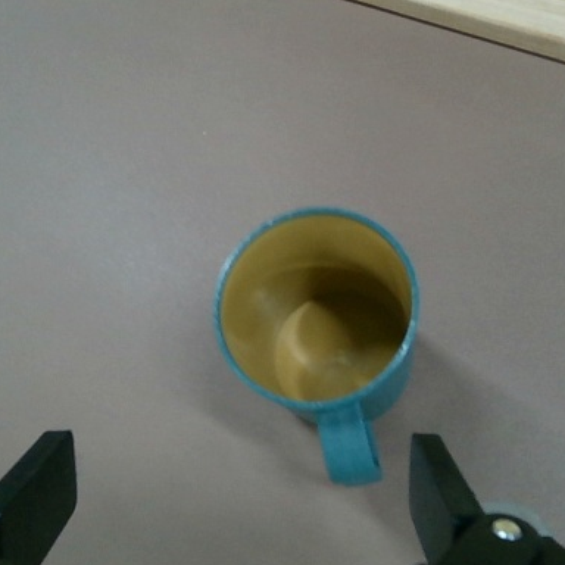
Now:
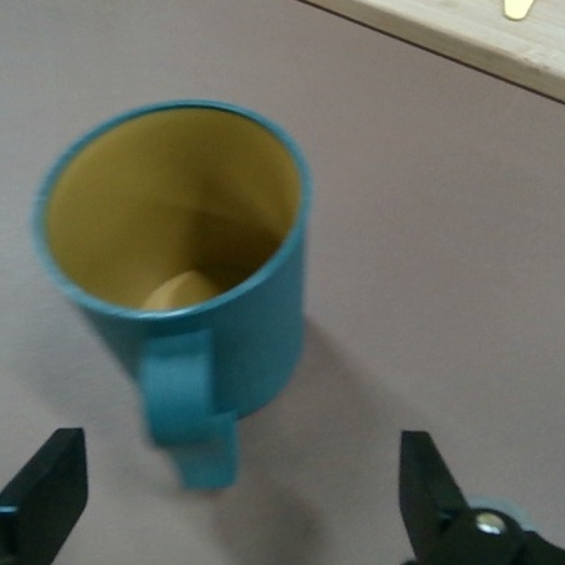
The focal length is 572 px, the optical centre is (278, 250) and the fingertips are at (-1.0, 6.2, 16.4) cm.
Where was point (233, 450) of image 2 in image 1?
[376, 454]
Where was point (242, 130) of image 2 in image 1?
[347, 225]
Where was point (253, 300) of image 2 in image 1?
[389, 376]
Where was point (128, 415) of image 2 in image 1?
[289, 427]
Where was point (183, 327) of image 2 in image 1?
[343, 406]
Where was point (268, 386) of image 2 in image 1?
[392, 397]
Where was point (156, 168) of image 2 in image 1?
[282, 251]
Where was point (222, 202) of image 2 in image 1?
[333, 260]
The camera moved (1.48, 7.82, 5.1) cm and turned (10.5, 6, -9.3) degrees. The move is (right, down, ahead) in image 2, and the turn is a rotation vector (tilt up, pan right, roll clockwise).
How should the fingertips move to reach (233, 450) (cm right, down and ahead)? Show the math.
In image 1: (376, 454)
Lens distortion: small
With the camera's turn undone = (376, 454) rotated by (-10.5, -6, 9.3) degrees = (276, 589)
Disparity in y = 589 - 450 = 139 px
Pixels from centre = 589 - 250 = 339 px
Depth = (focal length * move down - pixels from centre * move ahead) / disparity = (572 * 7.82 - 339 * 5.1) / 139 = (4473.04 - 1728.9) / 139 = 2744.14 / 139 = 19.7 cm
Right of the camera = (x - centre x) * depth / focal length = (233 - 278) * 19.7 / 572 = -1.5 cm
Down from the camera = (y - centre y) * depth / focal length = (450 - 250) * 19.7 / 572 = 6.9 cm
Offset = (right, down, depth) - fingertips = (-1.5, 6.9, 19.7) - (-1.0, 6.2, 16.4) = (-0.5, 0.7, 3.3) cm
Between the fingers? no
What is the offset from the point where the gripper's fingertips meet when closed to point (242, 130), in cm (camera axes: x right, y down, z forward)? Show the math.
In image 1: (347, 225)
Lens distortion: small
With the camera's turn undone = (347, 225) rotated by (-10.5, -6, 9.3) degrees = (282, 337)
Disparity in y = 337 - 130 = 207 px
Pixels from centre = 337 - 250 = 87 px
Depth = (focal length * move down - pixels from centre * move ahead) / disparity = (572 * 7.82 - 87 * 5.1) / 207 = (4473.04 - 443.7) / 207 = 4029.34 / 207 = 19.5 cm
Right of the camera = (x - centre x) * depth / focal length = (242 - 278) * 19.5 / 572 = -1.2 cm
Down from the camera = (y - centre y) * depth / focal length = (130 - 250) * 19.5 / 572 = -4.1 cm
Offset = (right, down, depth) - fingertips = (-1.2, -4.1, 19.5) - (-1.0, 6.2, 16.4) = (-0.2, -10.3, 3.1) cm
Between the fingers? no
